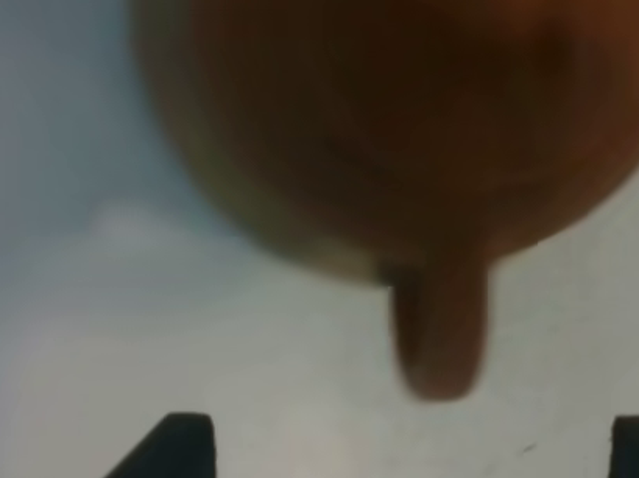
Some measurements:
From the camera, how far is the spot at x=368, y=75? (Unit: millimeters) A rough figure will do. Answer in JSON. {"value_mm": 130}
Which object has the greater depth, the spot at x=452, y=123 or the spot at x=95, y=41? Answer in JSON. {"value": "spot at x=95, y=41"}
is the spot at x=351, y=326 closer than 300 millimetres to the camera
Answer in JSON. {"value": true}
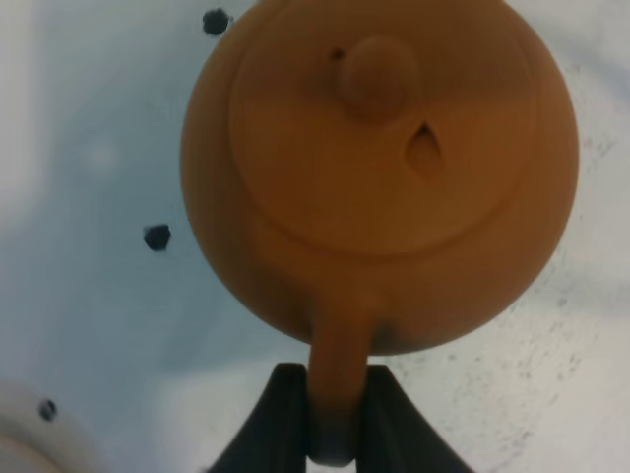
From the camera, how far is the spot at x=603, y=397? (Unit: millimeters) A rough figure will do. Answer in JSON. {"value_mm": 212}
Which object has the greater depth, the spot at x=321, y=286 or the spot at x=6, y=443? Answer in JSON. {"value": "spot at x=6, y=443"}
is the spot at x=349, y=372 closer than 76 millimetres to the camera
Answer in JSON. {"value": false}
